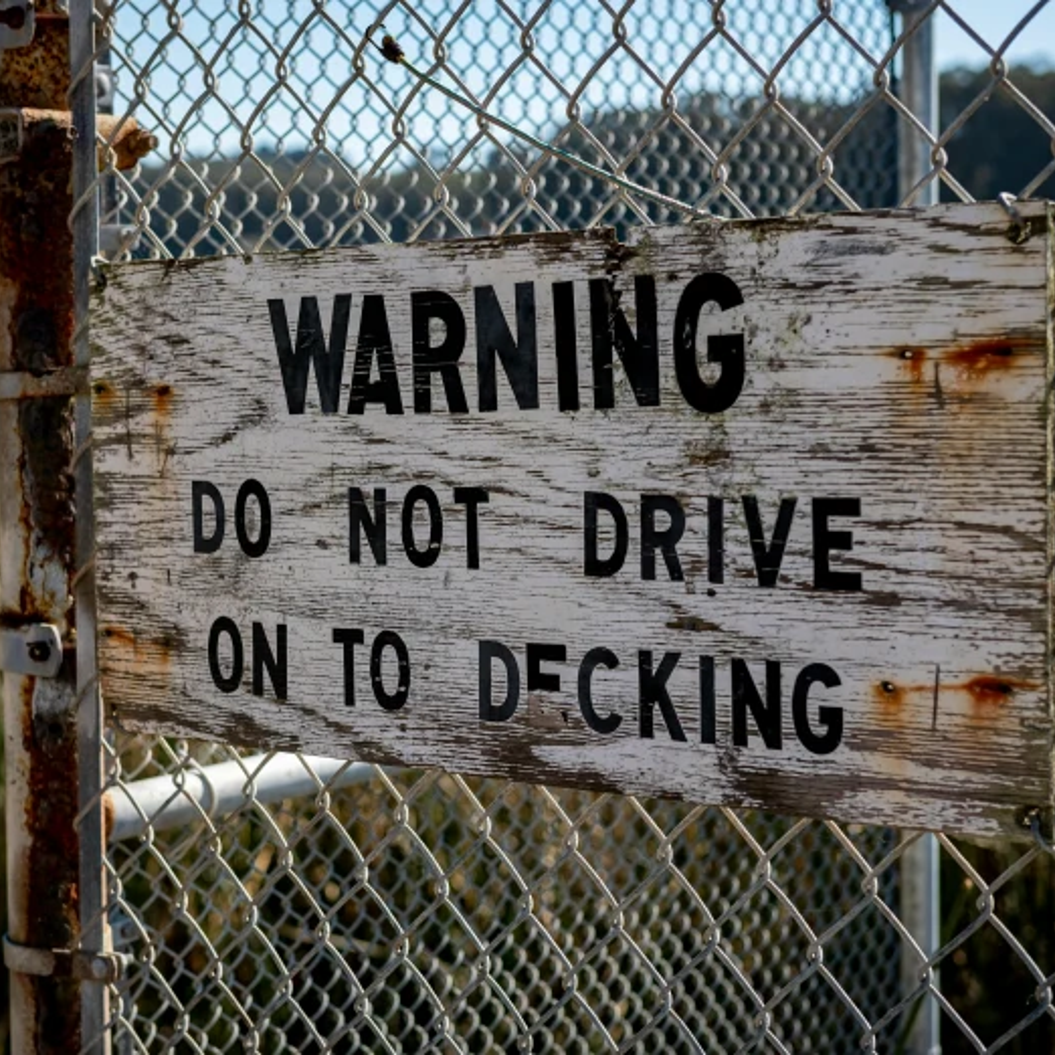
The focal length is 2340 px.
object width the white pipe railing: 0.04 m
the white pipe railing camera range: 1.82 m
